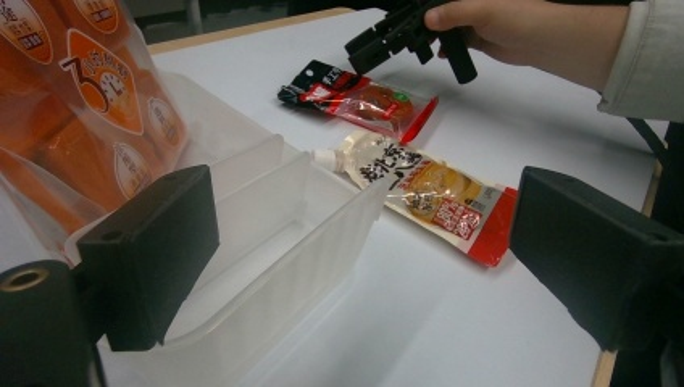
[request] Depth-wise, pixel <183, 273> or pixel <139, 128>: which comes first?
Options: pixel <183, 273> | pixel <139, 128>
[reply] pixel <183, 273>
[request] Give me the range from the camera to the translucent plastic bin @ <275, 234>.
Options: 35.1 cm | 24.2 cm
[reply] 24.2 cm
[request] Pixel <479, 263> or pixel <446, 370>: which one is farther away from the camera?
Options: pixel <446, 370> | pixel <479, 263>
[reply] pixel <479, 263>
